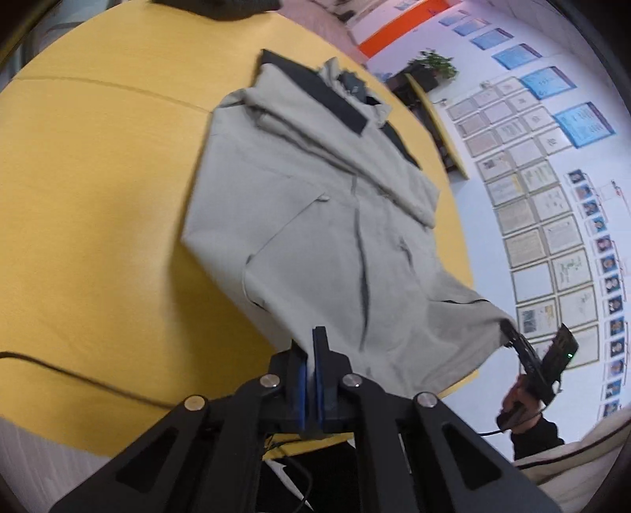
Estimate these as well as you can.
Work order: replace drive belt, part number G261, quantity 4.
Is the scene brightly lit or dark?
The scene is brightly lit.
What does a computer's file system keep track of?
Where files are stored on a drive
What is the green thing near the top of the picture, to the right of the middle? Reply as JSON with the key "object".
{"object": "potted plant"}
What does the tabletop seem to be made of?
It seems to be made of wood or a wood-look laminate with a yellowish finish.
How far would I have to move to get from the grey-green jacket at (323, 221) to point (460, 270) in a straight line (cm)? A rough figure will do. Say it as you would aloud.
Sixty-six centimetres
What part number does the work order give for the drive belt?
The part number is G261.
